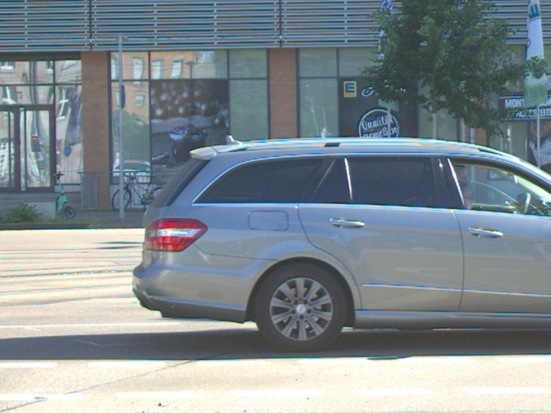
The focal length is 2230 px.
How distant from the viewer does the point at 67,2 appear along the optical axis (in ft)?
207

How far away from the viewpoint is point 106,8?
63082 mm

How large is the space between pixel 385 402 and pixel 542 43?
5009 cm

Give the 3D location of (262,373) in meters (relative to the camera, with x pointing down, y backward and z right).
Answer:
(1.08, -14.52, -0.09)

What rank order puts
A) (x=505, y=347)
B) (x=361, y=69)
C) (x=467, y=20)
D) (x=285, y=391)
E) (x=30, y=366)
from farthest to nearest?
(x=361, y=69), (x=467, y=20), (x=505, y=347), (x=30, y=366), (x=285, y=391)

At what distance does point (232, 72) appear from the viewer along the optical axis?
6349cm

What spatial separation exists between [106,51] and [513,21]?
15157 millimetres

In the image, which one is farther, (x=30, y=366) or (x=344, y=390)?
(x=30, y=366)

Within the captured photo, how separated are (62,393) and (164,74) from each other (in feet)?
165

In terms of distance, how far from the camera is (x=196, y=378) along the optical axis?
14.2m

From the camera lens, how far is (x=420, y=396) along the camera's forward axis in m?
13.3

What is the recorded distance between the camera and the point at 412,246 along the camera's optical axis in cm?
1565

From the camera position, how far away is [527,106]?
54855 mm

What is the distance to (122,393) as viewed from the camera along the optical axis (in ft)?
44.2

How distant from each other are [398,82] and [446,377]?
40.3m

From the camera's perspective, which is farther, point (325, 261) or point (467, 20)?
point (467, 20)

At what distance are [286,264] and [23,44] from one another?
48256mm

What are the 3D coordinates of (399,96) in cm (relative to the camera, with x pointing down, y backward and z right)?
(-266, -5403, 303)

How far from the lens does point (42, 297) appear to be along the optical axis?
21683 mm

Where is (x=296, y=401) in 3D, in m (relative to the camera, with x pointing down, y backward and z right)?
(1.13, -13.01, 0.12)

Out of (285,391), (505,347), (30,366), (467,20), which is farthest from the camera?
(467,20)

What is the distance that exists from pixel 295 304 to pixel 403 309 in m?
0.77

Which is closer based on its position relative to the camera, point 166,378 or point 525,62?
point 166,378
